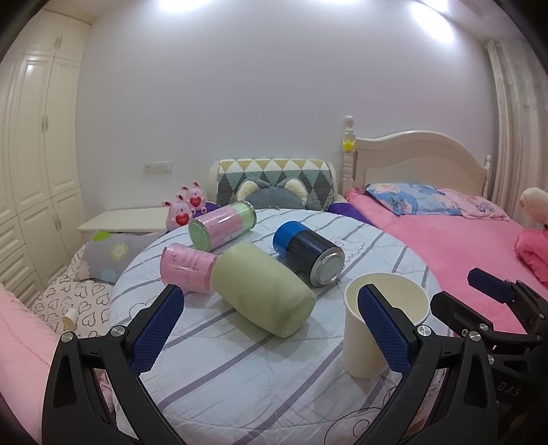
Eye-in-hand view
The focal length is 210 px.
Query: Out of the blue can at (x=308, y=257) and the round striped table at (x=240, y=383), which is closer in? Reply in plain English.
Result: The blue can at (x=308, y=257) and the round striped table at (x=240, y=383) differ in depth, and the closer of them is the round striped table.
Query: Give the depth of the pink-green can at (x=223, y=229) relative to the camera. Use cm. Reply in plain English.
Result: The z-distance from the camera to the pink-green can at (x=223, y=229) is 37.3cm.
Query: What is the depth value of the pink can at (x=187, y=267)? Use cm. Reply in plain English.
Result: The distance from the camera to the pink can at (x=187, y=267) is 24.5cm.
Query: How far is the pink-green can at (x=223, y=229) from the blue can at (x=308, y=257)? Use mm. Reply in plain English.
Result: A string stretched from the pink-green can at (x=223, y=229) to the blue can at (x=308, y=257) would measure 170mm.
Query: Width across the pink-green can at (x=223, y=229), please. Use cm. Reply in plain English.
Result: The real-world width of the pink-green can at (x=223, y=229) is close to 6.4cm.
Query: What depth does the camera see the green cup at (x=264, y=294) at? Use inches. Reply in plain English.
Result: The camera is separated from the green cup at (x=264, y=294) by 7.6in.
